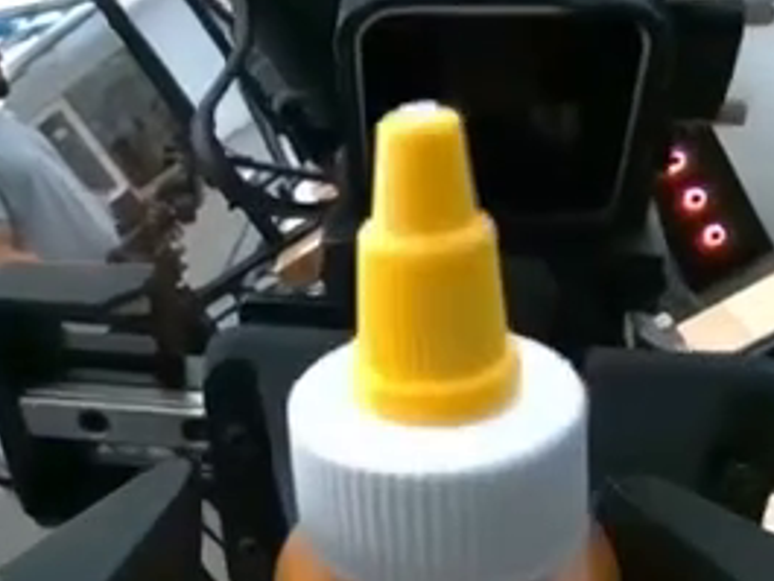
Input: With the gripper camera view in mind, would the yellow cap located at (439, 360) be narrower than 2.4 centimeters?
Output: yes
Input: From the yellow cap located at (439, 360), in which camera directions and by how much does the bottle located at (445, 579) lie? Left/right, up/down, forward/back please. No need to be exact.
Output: right 0 centimeters, down 2 centimeters, forward 0 centimeters
